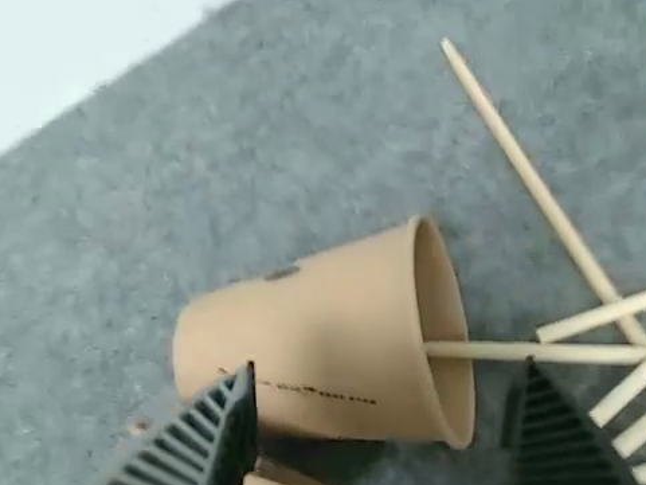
Q: What does the tan paper cup @ x=335, y=328 measure across?
A: 57 millimeters.
Q: Give me the longest visible dimension of the tan paper cup @ x=335, y=328.
A: 100 millimeters.
